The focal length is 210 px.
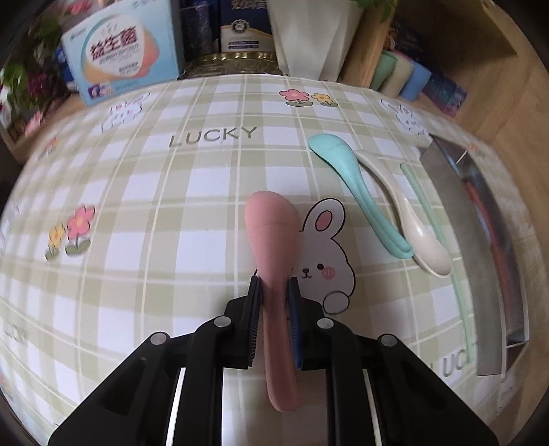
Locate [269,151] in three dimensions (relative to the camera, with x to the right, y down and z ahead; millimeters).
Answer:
(-3, -72, 189)

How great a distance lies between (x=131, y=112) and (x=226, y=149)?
191 mm

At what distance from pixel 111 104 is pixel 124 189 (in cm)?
25.1

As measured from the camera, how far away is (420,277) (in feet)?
0.463

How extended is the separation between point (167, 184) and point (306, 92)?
23.2 cm

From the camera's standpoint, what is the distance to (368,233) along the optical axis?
0.156 metres

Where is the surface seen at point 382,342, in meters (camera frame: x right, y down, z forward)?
(0.041, 0.043, 0.063)

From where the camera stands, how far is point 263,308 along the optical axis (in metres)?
0.113

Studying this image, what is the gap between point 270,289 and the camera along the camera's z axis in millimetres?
116

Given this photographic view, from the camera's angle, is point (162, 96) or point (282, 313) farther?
point (162, 96)

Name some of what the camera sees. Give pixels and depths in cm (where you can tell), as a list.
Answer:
- bench (154, 206): 15.2 cm
- teal spoon (357, 192): 16.7 cm
- pale green chopstick (460, 298)
- metal tray (456, 206)
- cream spoon (408, 220): 15.9 cm

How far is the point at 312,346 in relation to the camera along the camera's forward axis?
0.070 meters

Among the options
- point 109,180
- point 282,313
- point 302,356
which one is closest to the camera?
point 302,356

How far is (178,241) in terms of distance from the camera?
141 mm

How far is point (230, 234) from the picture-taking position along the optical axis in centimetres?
14.7

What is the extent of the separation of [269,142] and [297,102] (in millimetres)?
99

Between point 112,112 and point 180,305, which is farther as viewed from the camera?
point 112,112

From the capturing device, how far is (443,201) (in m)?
0.180
